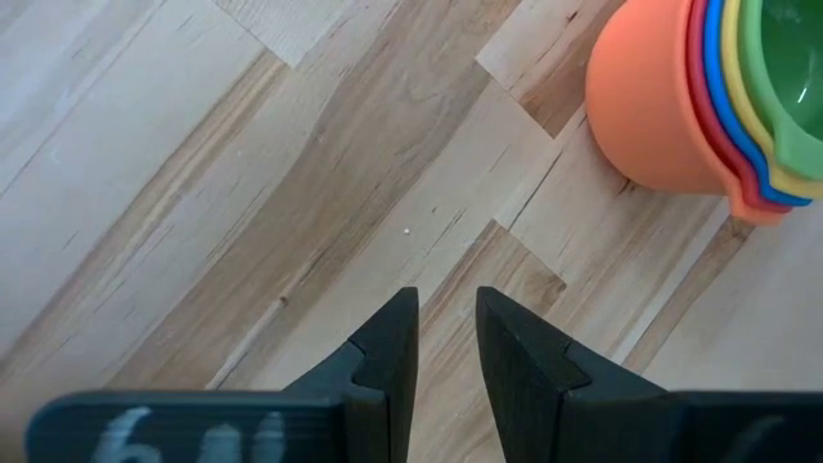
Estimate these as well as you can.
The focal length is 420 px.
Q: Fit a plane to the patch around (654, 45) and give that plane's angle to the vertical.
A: 7°.
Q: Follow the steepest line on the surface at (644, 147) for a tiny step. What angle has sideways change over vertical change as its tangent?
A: 7°.
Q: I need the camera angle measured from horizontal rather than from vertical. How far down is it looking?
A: 77°.
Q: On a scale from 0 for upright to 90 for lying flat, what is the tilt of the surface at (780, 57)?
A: 86°.
